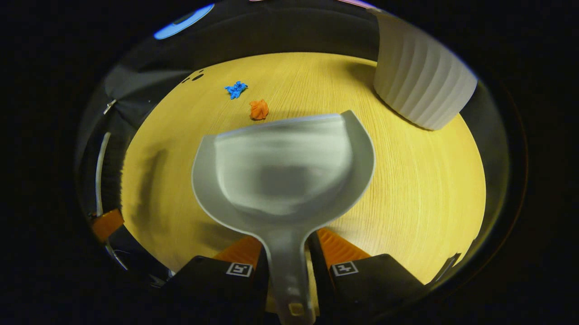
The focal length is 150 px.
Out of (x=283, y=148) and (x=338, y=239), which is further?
(x=283, y=148)

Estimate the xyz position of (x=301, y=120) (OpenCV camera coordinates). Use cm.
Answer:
(1.4, -6.8, 18.1)

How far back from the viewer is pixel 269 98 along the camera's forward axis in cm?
22.6

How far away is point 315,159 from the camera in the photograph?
163 mm

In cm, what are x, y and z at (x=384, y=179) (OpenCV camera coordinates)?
(11.4, 1.8, 14.7)

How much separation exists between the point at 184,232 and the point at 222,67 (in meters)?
0.539

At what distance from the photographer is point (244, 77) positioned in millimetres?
277

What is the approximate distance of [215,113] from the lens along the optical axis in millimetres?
230

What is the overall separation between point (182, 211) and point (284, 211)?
153 mm

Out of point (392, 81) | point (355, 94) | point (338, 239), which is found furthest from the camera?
point (355, 94)

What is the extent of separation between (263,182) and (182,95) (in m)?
0.440

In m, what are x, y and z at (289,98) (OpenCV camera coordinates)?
(-0.001, -0.130, 0.220)

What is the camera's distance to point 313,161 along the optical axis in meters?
0.162

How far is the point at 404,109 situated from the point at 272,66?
325mm

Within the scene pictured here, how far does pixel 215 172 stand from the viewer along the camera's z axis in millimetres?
169

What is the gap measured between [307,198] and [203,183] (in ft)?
0.397

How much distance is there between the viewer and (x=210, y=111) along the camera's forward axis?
0.769ft

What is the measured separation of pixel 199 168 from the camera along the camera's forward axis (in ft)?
0.500

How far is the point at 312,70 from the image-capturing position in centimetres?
26.1

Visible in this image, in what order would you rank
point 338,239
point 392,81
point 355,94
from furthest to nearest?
point 355,94, point 392,81, point 338,239

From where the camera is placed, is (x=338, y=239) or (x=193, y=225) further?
(x=193, y=225)

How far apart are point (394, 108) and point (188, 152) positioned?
35.8 centimetres

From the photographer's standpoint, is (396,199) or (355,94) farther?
(355,94)
